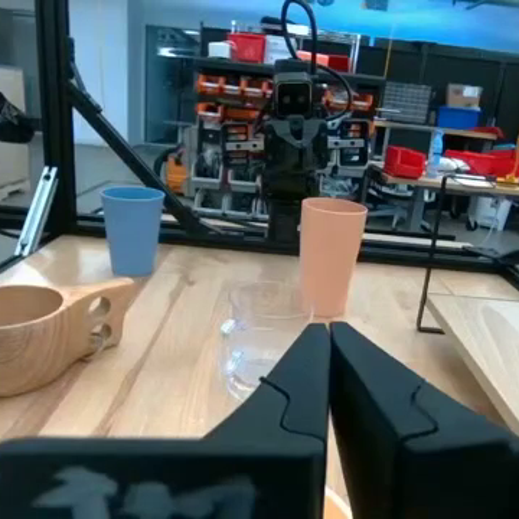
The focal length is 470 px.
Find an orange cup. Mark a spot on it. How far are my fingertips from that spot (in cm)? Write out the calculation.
Where the fingertips would meet: pixel (325, 340), depth ~ 10.9 cm
Orange cup: pixel (333, 216), depth ~ 50.3 cm
Forward = object depth - fingertip depth = 50.3 - 10.9 = 39.4 cm
Right of the fingertips ~ 4.7 cm
Down from the fingertips ~ -6.7 cm
Straight-line distance = sqrt(forward**2 + right**2 + down**2) = sqrt(39.4**2 + 4.7**2 + (-6.7)**2) = 40.2 cm
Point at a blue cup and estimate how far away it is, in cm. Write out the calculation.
Pixel: (131, 203)
Opposite edges: (105, 231), (159, 231)
Size in pixels = 159 - 105 = 54 px
True size ~ 6.6 cm
Depth = focal length * true size / size in pixels = 470 * 6.6 / 54 = 57.4 cm
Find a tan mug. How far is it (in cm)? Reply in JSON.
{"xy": [20, 329], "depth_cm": 34.0}
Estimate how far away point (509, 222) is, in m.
4.588
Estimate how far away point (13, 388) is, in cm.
35.4
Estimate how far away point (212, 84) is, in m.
2.315
